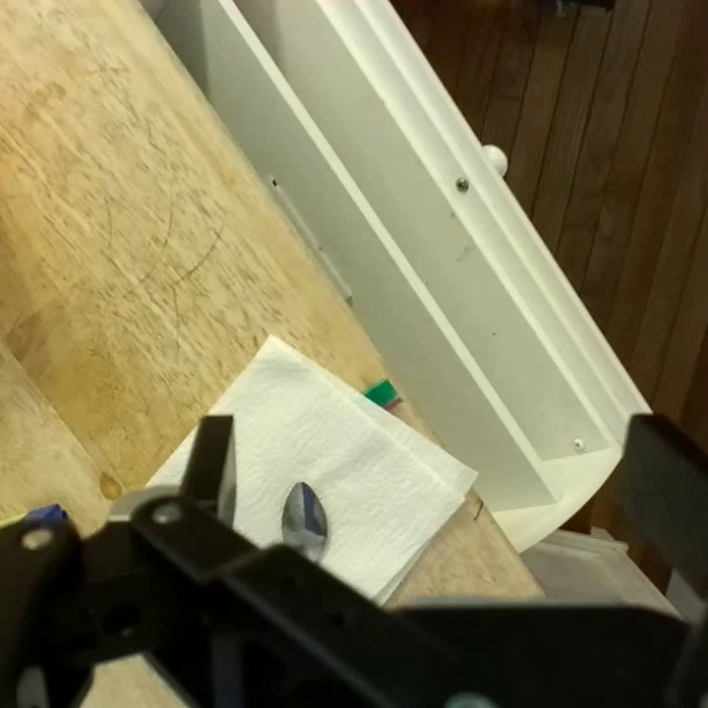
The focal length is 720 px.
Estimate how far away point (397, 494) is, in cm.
40.6
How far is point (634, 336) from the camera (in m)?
1.294
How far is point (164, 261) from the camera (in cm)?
40.2
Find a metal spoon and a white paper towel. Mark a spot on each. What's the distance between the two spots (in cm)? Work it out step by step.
Metal spoon: at (302, 509), depth ~ 40.3 cm
White paper towel: at (319, 439), depth ~ 40.6 cm
Gap across the image ~ 4.0 cm
Depth gap = 40.6 - 40.3 = 0.3 cm
Straight-line distance = sqrt(gap across the image**2 + depth gap**2) = sqrt(4.0**2 + 0.3**2) = 4.0 cm
